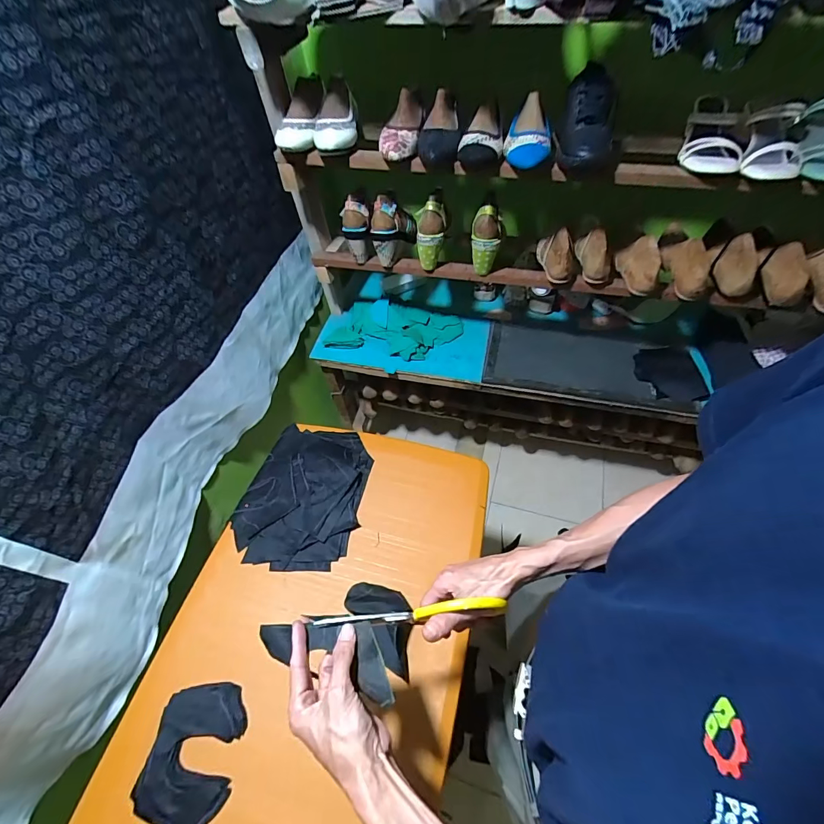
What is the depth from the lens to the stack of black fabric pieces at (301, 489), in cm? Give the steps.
Edges: (295, 424), (295, 571)
Real size across the line of sight ≈ 30.3 cm
Size in the image = 571 − 424 = 147 px
Focal length ≈ 390 px
Distance = focal length × real size / size in the image = 390 × 30.3 / 147 = 80.4 cm
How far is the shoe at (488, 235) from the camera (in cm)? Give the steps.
Edges: (486, 203), (486, 275)
Real size across the line of sight ≈ 16.9 cm
Size in the image = 275 − 203 = 72 px
Distance = focal length × real size / size in the image = 390 × 16.9 / 72 = 91.5 cm
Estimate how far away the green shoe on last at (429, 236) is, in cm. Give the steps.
Edges: (431, 194), (432, 272)
Real size across the line of sight ≈ 18.7 cm
Size in the image = √((432 − 431)² + (272 − 194)²) = 78 px
Distance = focal length × real size / size in the image = 390 × 18.7 / 78 = 93.5 cm
